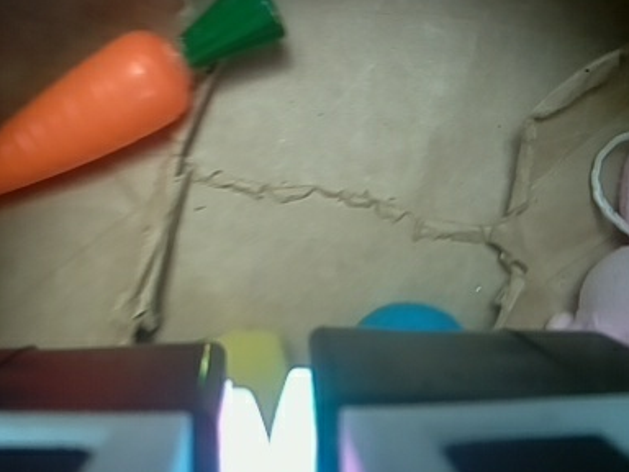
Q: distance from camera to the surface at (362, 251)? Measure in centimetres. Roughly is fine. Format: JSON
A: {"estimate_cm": 18}
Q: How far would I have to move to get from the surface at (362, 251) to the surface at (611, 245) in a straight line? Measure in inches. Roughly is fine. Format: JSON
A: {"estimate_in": 3}
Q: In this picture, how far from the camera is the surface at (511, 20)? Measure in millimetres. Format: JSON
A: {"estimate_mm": 167}
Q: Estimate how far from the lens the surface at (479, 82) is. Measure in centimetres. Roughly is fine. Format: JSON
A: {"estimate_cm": 17}
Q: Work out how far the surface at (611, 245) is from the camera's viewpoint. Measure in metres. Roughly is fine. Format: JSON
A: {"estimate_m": 0.17}
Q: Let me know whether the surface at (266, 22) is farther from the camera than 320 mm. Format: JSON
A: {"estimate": false}
